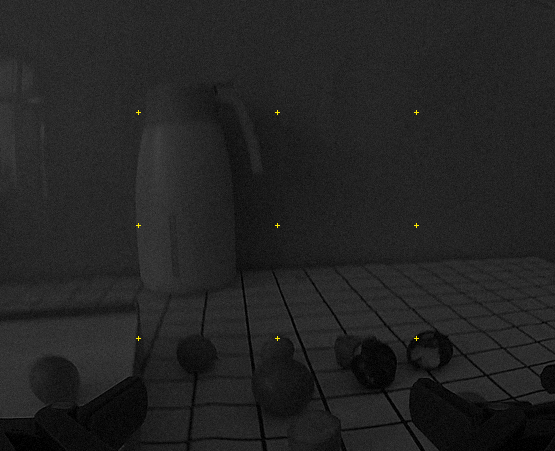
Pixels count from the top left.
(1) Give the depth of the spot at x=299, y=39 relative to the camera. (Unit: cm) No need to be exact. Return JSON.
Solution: {"result_cm": 60}
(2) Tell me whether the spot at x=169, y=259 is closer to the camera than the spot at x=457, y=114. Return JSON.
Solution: {"result": true}
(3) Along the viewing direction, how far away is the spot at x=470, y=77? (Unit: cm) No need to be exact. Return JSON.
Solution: {"result_cm": 64}
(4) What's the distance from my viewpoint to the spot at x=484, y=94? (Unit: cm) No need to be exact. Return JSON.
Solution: {"result_cm": 65}
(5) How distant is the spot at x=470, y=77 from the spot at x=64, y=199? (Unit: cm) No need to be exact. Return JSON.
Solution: {"result_cm": 72}
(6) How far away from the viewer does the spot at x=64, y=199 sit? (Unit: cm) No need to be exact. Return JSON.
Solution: {"result_cm": 59}
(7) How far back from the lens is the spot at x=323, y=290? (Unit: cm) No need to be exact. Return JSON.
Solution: {"result_cm": 52}
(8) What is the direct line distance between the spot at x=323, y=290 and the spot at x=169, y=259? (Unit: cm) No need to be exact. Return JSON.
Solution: {"result_cm": 20}
